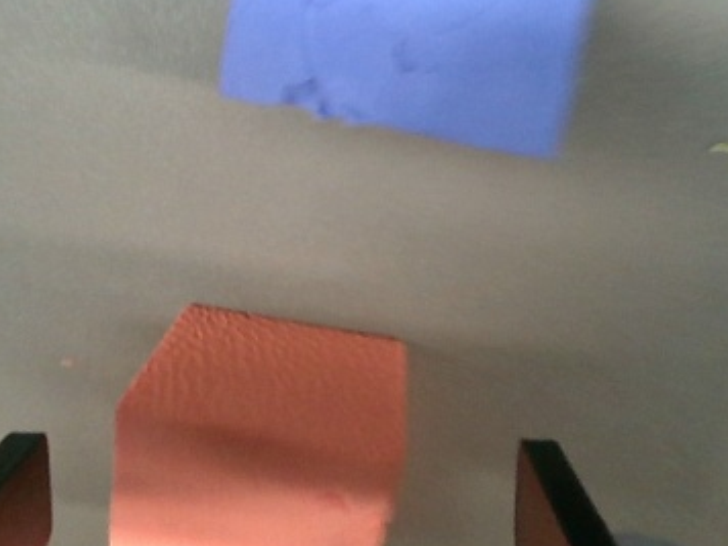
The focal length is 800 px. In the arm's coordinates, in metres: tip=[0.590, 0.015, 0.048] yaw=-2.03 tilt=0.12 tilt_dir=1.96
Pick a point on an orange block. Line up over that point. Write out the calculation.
Orange block: pixel (256, 493)
Spot straight below the gripper: (283, 484)
Offset right in the image ≈ -0.004 m
Offset up in the image ≈ 0.003 m
Image right, in the arm's axes = (cos(yaw), sin(yaw)) = (cos(-2.03), sin(-2.03)) = (-0.443, -0.896)
Image up, in the arm's axes = (-sin(yaw), cos(yaw)) = (0.896, -0.443)
Move = offset right × image right + offset up × image up = -0.004 × (-0.443, -0.896) + 0.003 × (0.896, -0.443) = (0.004, 0.002) m
Target = tip + move = (0.590, 0.015) + (0.004, 0.002) = (0.594, 0.017) m
Distance to move = √(0.004² + 0.002²) = 0.004 m
Lined up before moving (within 0.02 m)? 0.004 < 0.02, so yes
